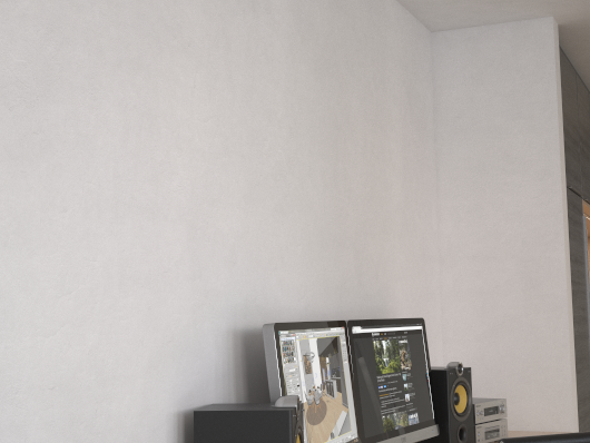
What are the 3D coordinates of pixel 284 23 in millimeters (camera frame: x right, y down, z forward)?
(-35, -650, 3234)

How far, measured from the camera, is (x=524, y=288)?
4.63 meters

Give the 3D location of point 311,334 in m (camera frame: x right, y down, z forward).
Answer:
(0.05, 0.34, 2.95)

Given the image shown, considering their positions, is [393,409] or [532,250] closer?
[393,409]

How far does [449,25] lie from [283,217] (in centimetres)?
206

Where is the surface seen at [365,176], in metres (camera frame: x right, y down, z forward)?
(0.28, -0.18, 3.88)

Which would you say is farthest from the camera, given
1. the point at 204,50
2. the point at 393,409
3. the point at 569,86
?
the point at 569,86

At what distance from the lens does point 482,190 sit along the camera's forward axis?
4.75 metres

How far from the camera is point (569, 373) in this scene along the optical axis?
452cm

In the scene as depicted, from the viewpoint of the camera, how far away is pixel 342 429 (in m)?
3.10

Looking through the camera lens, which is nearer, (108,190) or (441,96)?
(108,190)

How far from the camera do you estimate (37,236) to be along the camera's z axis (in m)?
2.02

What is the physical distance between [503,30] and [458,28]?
227 mm

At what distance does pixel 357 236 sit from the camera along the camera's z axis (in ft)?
12.3

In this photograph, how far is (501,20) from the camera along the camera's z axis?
15.5 ft

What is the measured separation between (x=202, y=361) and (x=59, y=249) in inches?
26.0

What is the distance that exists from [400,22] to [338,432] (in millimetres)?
2100

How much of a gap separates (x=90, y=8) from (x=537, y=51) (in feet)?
9.74

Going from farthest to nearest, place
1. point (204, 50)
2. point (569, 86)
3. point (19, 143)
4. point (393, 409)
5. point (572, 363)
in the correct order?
point (569, 86) → point (572, 363) → point (393, 409) → point (204, 50) → point (19, 143)

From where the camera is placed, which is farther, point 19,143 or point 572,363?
point 572,363

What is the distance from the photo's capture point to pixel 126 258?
91.1 inches

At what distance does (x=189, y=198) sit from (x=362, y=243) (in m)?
1.33

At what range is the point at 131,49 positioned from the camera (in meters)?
2.38
